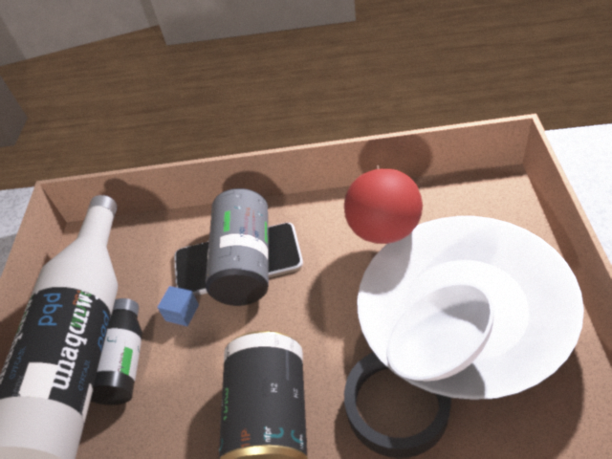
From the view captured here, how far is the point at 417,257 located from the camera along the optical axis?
1.934ft

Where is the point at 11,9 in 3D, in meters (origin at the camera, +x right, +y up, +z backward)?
(-1.281, 0.960, -2.445)

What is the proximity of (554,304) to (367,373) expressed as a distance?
0.603 ft

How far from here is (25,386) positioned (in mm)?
449

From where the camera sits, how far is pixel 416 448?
47.6 centimetres

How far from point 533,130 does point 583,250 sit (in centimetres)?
16.6

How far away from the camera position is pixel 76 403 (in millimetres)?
466

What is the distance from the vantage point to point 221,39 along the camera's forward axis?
2.501m

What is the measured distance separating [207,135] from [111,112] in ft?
1.542

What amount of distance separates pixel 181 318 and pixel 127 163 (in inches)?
61.74

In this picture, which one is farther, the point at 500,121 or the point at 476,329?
the point at 500,121

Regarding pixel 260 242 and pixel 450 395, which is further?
pixel 260 242

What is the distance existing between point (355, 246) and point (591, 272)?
0.801 ft

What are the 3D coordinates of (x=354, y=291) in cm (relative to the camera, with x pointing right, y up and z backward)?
(5.2, -6.7, -60.9)

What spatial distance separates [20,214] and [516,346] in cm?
64.5

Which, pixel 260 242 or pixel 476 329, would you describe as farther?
pixel 260 242

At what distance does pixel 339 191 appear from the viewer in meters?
0.707

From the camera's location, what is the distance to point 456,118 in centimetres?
195.9

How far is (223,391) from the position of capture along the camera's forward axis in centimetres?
49.5

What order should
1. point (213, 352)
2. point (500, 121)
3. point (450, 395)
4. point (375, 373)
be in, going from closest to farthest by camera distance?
1. point (450, 395)
2. point (375, 373)
3. point (213, 352)
4. point (500, 121)

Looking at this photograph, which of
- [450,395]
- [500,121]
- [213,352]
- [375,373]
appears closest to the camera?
[450,395]

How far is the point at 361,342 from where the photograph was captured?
568mm

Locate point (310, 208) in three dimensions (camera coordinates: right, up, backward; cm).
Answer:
(0.5, 2.5, -69.5)
